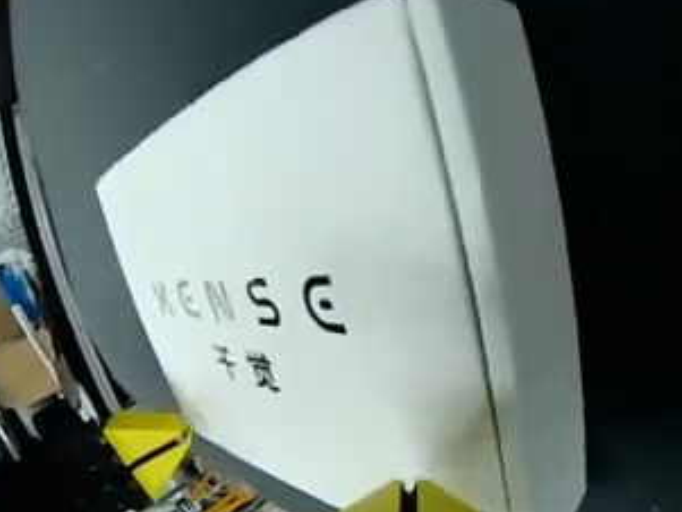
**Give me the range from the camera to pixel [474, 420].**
9.6 cm

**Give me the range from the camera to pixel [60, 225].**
52.8 cm

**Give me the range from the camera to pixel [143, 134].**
25.4 cm

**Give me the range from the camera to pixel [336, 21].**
8.4 cm

